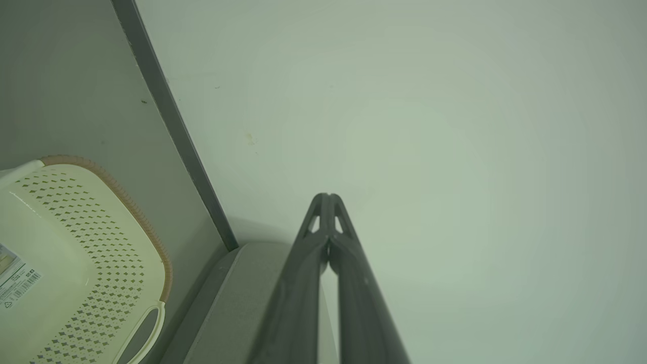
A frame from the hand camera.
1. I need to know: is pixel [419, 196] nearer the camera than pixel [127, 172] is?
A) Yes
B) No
B
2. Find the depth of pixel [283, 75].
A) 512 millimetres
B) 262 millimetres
A
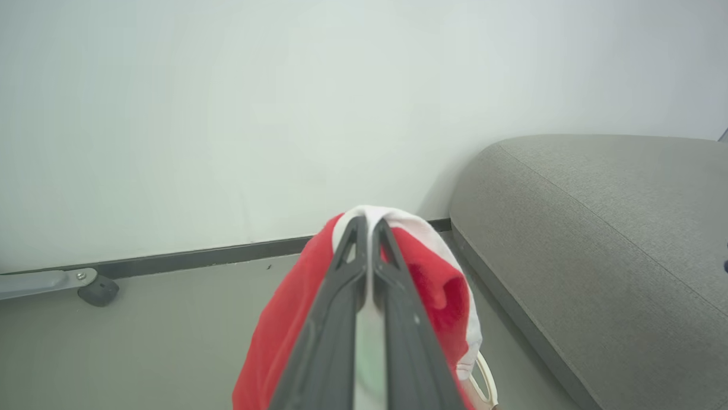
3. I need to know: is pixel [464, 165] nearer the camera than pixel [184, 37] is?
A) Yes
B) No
B
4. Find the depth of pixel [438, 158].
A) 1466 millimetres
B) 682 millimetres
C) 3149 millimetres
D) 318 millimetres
B
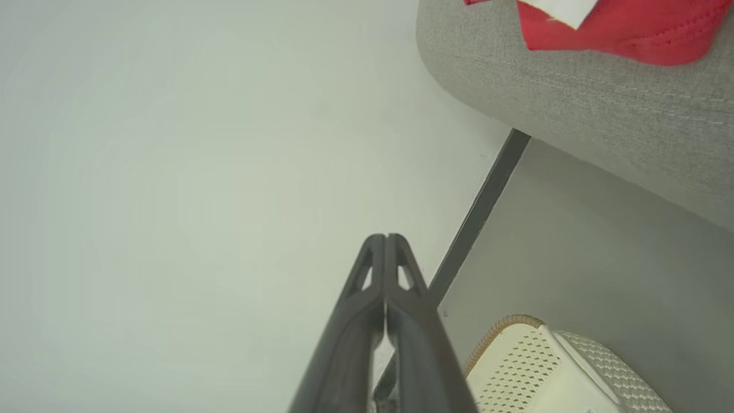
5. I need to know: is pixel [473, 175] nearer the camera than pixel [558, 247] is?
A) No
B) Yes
A
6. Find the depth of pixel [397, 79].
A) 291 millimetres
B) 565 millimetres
B
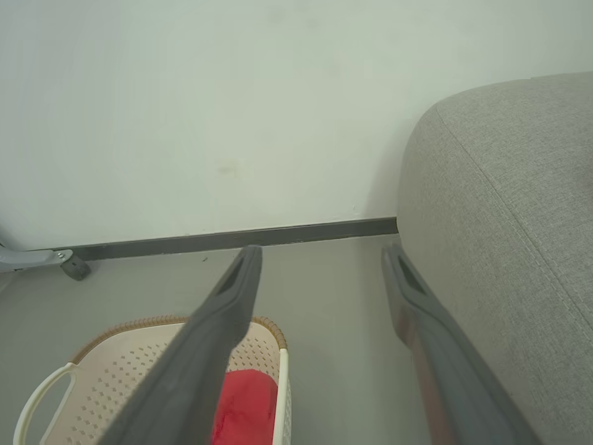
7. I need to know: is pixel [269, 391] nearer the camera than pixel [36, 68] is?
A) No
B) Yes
B
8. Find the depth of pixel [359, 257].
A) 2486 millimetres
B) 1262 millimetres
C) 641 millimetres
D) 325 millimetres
C
